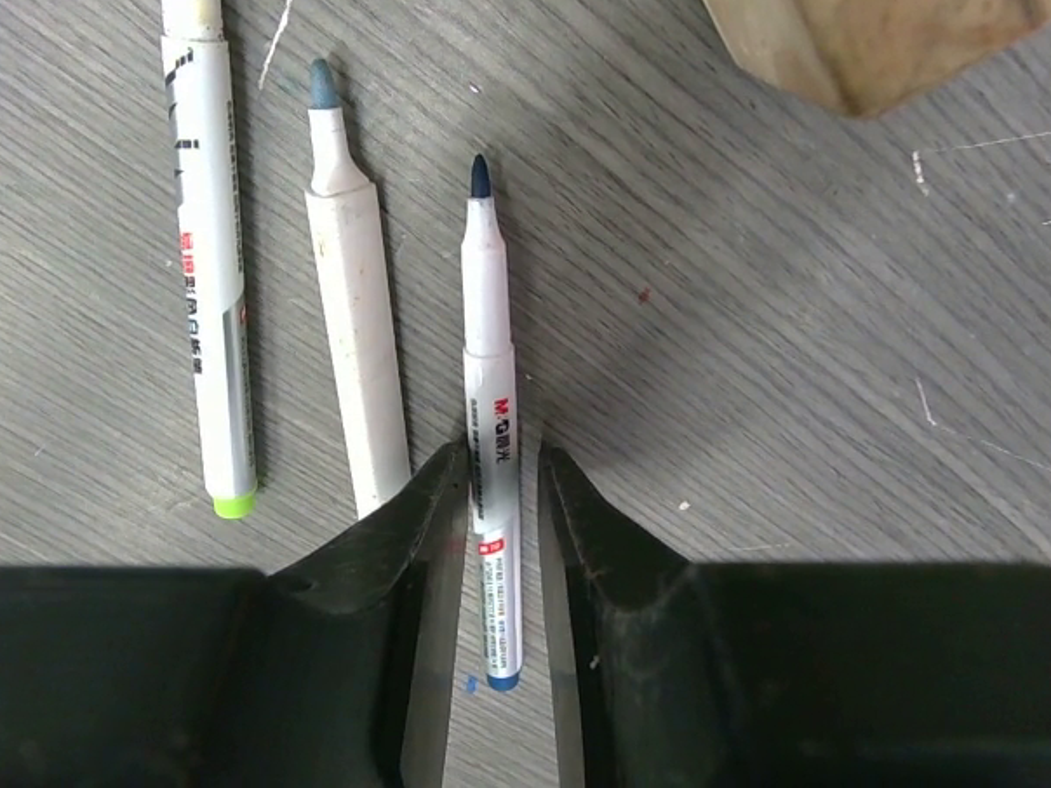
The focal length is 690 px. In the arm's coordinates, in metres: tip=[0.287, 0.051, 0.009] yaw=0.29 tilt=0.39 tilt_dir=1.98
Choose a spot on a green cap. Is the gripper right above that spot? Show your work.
Green cap: pixel (228, 508)
Where the gripper would land: (500, 460)
Gap right in the image ~ -0.062 m
Gap up in the image ~ -0.012 m
Image right, in the arm's axes = (cos(yaw), sin(yaw)) = (cos(0.29), sin(0.29)) = (0.958, 0.286)
Image up, in the arm's axes = (-sin(yaw), cos(yaw)) = (-0.286, 0.958)
Move = gap right * image right + gap up * image up = -0.062 * (0.958, 0.286) + (-0.012) * (-0.286, 0.958) = (-0.056, -0.029) m
Goal = tip + move = (0.287, 0.051) + (-0.056, -0.029) = (0.231, 0.022) m
Length of the move = sqrt((-0.056)**2 + (-0.029)**2) = 0.063 m
Lined up (within 0.02 m)? 0.063 >= 0.02, so no
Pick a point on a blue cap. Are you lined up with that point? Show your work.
Blue cap: pixel (503, 684)
Where the gripper would land: (500, 460)
Gap right in the image ~ 0.000 m
Gap up in the image ~ -0.067 m
Image right, in the arm's axes = (cos(yaw), sin(yaw)) = (cos(0.29), sin(0.29)) = (0.958, 0.286)
Image up, in the arm's axes = (-sin(yaw), cos(yaw)) = (-0.286, 0.958)
Move = gap right * image right + gap up * image up = 0.000 * (0.958, 0.286) + (-0.067) * (-0.286, 0.958) = (0.019, -0.064) m
Goal = tip + move = (0.287, 0.051) + (0.019, -0.064) = (0.306, -0.013) m
Length of the move = sqrt(0.019**2 + (-0.064)**2) = 0.067 m
Lined up (within 0.02 m)? 0.067 >= 0.02, so no
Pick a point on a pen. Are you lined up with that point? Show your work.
Pen: pixel (194, 47)
Where the gripper would land: (500, 460)
Gap right in the image ~ -0.047 m
Gap up in the image ~ 0.082 m
Image right, in the arm's axes = (cos(yaw), sin(yaw)) = (cos(0.29), sin(0.29)) = (0.958, 0.286)
Image up, in the arm's axes = (-sin(yaw), cos(yaw)) = (-0.286, 0.958)
Move = gap right * image right + gap up * image up = -0.047 * (0.958, 0.286) + 0.082 * (-0.286, 0.958) = (-0.068, 0.065) m
Goal = tip + move = (0.287, 0.051) + (-0.068, 0.065) = (0.219, 0.116) m
Length of the move = sqrt((-0.068)**2 + 0.065**2) = 0.094 m
Lined up (within 0.02 m)? 0.094 >= 0.02, so no
